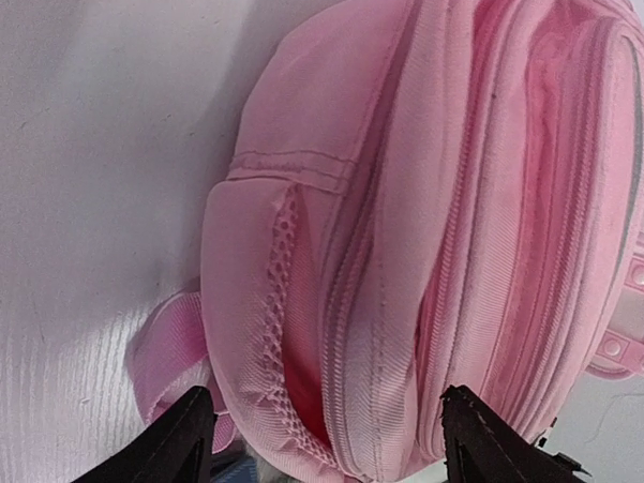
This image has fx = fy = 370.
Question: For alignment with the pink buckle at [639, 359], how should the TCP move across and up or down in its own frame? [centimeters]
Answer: You'd move 23.0 cm to the right and 9.2 cm down.

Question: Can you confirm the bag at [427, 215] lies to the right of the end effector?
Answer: Yep

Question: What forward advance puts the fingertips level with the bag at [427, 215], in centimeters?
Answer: Around 1.1 cm forward.

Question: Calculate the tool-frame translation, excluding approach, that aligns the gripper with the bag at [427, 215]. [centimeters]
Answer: The sideways and vertical offset from the gripper's axis to the bag at [427, 215] is 2.1 cm to the right and 5.3 cm up.

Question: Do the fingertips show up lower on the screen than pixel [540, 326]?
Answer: Yep.

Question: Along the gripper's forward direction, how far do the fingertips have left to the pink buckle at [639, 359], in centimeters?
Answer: 6.8 cm.

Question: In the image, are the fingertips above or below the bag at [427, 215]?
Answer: In the image, the fingertips are below the bag at [427, 215].

